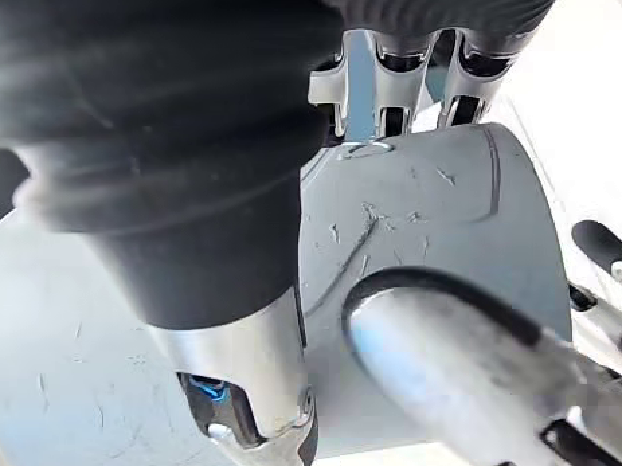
In the real scene, the point at (391,144) and the point at (118,360) are separated by 0.083 m, point to point.
Relative to the camera, the point at (36,239) sits at a depth of 0.102 m.
As far as I can tell, the point at (464,171) is 0.095 m from the camera.
In this image, the depth of the point at (282,294) is roughly 0.064 m.
Measured from the camera, the point at (402,251) is 0.089 m away.
The point at (66,412) lies at roughly 0.098 m from the camera.
Measured point to point, the point at (402,251) and the point at (36,239) are 0.087 m apart.
The depth of the point at (118,360) is 0.094 m.
